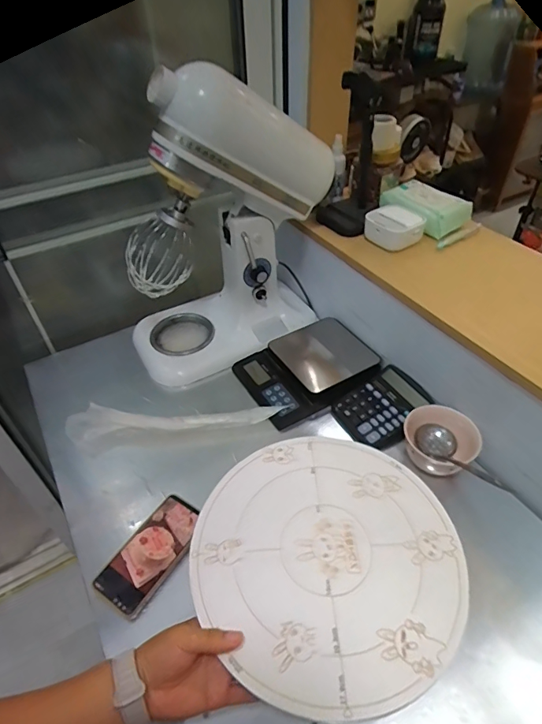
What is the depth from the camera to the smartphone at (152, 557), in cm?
61.5
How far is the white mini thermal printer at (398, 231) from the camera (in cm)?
83.8
